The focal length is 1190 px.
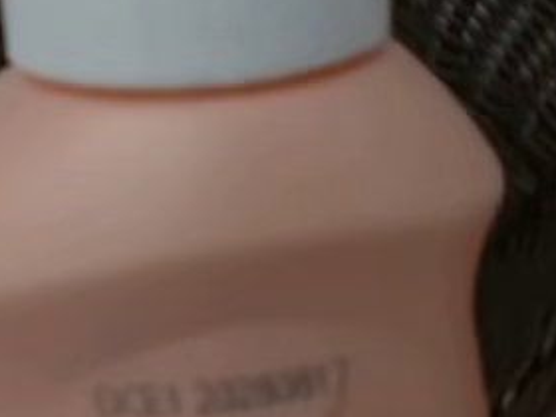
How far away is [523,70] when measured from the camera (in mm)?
412

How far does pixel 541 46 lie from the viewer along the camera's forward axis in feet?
1.318

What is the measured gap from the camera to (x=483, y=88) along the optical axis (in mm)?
430

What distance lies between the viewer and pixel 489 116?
433 millimetres

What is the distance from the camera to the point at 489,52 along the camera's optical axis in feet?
1.379

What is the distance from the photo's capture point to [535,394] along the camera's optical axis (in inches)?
11.60

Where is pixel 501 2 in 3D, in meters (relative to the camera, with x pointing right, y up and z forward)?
(0.074, 0.068, 0.405)

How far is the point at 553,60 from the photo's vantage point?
15.73 inches

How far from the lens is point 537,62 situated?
405 mm

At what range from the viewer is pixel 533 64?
1.336 feet
